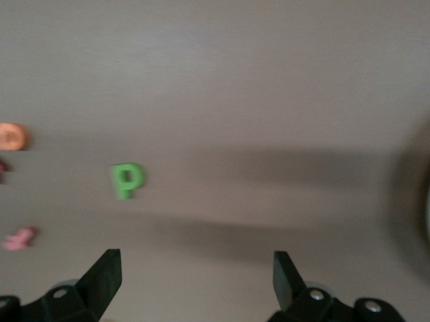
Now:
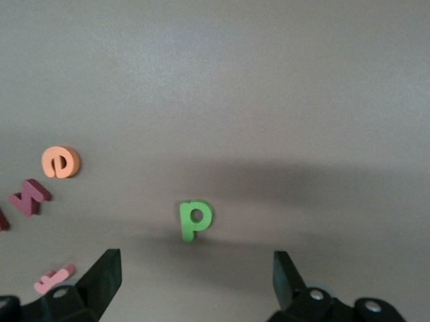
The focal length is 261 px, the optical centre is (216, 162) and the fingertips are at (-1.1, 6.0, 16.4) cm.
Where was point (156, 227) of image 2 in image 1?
[97, 189]
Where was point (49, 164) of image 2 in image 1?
[3, 138]
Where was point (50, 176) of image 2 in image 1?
[5, 149]
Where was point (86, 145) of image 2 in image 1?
[33, 121]
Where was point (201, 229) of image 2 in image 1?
[133, 187]
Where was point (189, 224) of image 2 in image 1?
[121, 184]
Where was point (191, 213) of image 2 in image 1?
[125, 175]
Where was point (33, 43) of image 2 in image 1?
out of view
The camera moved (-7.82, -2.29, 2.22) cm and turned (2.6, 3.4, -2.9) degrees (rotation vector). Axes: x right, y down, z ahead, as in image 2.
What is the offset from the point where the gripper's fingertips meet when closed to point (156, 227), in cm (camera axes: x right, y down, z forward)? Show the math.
Same point in image 1: (97, 189)
Lens distortion: small
Without the rotation = (97, 189) rotated by (-2.6, -3.4, 2.9) degrees = (75, 195)
Parallax in x = 75 − 156 = -81 px
Pixels from centre = 75 − 216 = -141 px
Depth = (focal length × move right − pixels from centre × move ahead) ÷ parallax = (261 × (-7.82) − (-141) × 2.22) ÷ (-81) = (-2041.02 − (-313.02)) ÷ (-81) = -1728 ÷ (-81) = 21.3 cm
Right of the camera = (x − centre x) × depth ÷ focal length = (156 − 216) × 21.3 ÷ 261 = -4.9 cm
Down from the camera = (y − centre y) × depth ÷ focal length = (227 − 162) × 21.3 ÷ 261 = 5.3 cm
Offset = (right, down, depth) − fingertips = (-4.9, 5.3, 21.3) − (-1.1, 6.0, 16.4) = (-3.8, -0.7, 4.9) cm
If I closed now, would that point be between the fingertips? no
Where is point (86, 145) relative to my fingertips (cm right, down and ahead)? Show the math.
Same point in image 1: (33, 121)
Lens distortion: small
Without the rotation = (33, 121) rotated by (-2.6, -3.4, 2.9) degrees = (12, 122)
Parallax in x = 12 − 86 = -74 px
Pixels from centre = 12 − 216 = -204 px
Depth = (focal length × move right − pixels from centre × move ahead) ÷ parallax = (261 × (-7.82) − (-204) × 2.22) ÷ (-74) = (-2041.02 − (-452.88)) ÷ (-74) = -1588.14 ÷ (-74) = 21.5 cm
Right of the camera = (x − centre x) × depth ÷ focal length = (86 − 216) × 21.5 ÷ 261 = -10.7 cm
Down from the camera = (y − centre y) × depth ÷ focal length = (145 − 162) × 21.5 ÷ 261 = -1.4 cm
Offset = (right, down, depth) − fingertips = (-10.7, -1.4, 21.5) − (-1.1, 6.0, 16.4) = (-9.6, -7.4, 5.1) cm
If I closed now, would that point be between the fingertips? no
